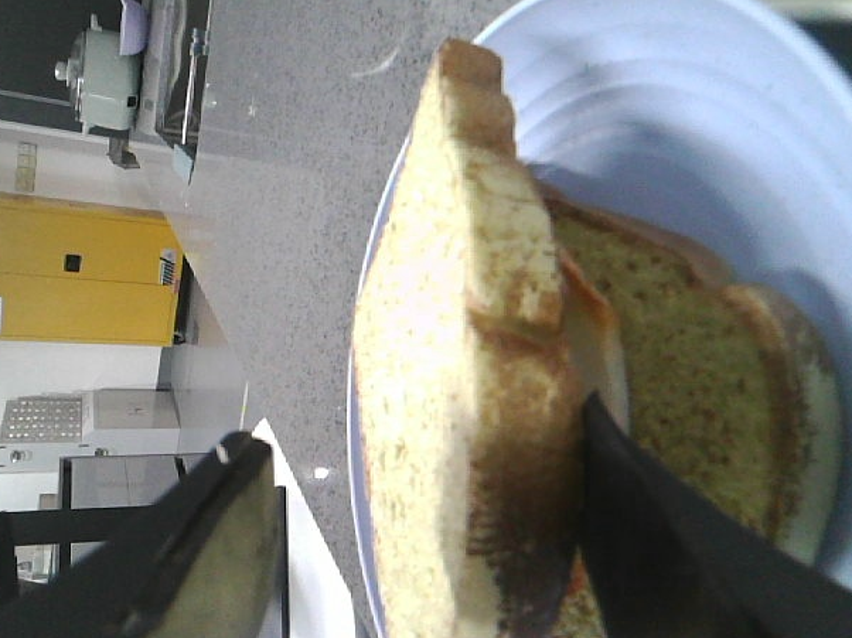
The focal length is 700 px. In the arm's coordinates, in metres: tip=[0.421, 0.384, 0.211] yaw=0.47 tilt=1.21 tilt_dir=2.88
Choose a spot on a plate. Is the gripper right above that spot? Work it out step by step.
Plate: at (678, 106)
Going straight down, the gripper lands at: (444, 479)
Offset right in the image ≈ 0.001 m
Offset up in the image ≈ 0.089 m
Image right, in the arm's axes = (cos(yaw), sin(yaw)) = (cos(0.47), sin(0.47)) = (0.892, 0.453)
Image up, in the arm's axes = (-sin(yaw), cos(yaw)) = (-0.453, 0.892)
Move = offset right × image right + offset up × image up = 0.001 × (0.892, 0.453) + 0.089 × (-0.453, 0.892) = (-0.039, 0.080) m
Goal = tip + move = (0.421, 0.384) + (-0.039, 0.080) = (0.382, 0.464) m
Length of the move = √((-0.039)² + 0.080²) = 0.089 m
Lined up (within 0.02 m)? 0.089 ≥ 0.02, so no
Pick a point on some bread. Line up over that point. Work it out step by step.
Bread: at (470, 385)
Going straight down, the gripper lands at: (444, 479)
Offset right in the image ≈ 0.016 m
Offset up in the image ≈ 0.013 m
Image right, in the arm's axes = (cos(yaw), sin(yaw)) = (cos(0.47), sin(0.47)) = (0.892, 0.453)
Image up, in the arm's axes = (-sin(yaw), cos(yaw)) = (-0.453, 0.892)
Move = offset right × image right + offset up × image up = 0.016 × (0.892, 0.453) + 0.013 × (-0.453, 0.892) = (0.008, 0.019) m
Goal = tip + move = (0.421, 0.384) + (0.008, 0.019) = (0.429, 0.403) m
Length of the move = √(0.008² + 0.019²) = 0.021 m
Already lined up (within 0.02 m)? 0.021 ≥ 0.02, so no
